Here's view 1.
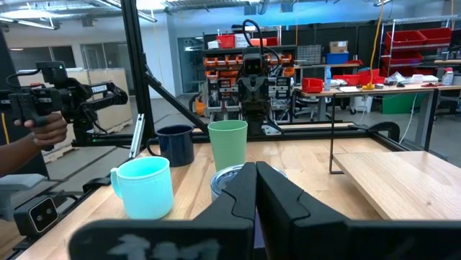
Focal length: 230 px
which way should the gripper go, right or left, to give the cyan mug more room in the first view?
Right.

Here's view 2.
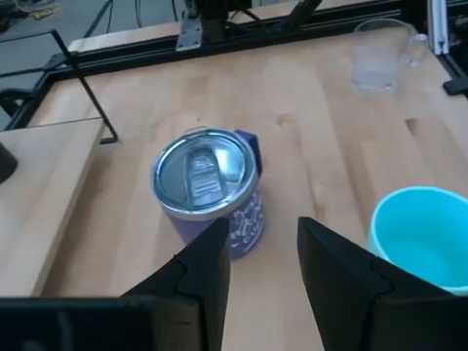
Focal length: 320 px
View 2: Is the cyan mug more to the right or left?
Right.

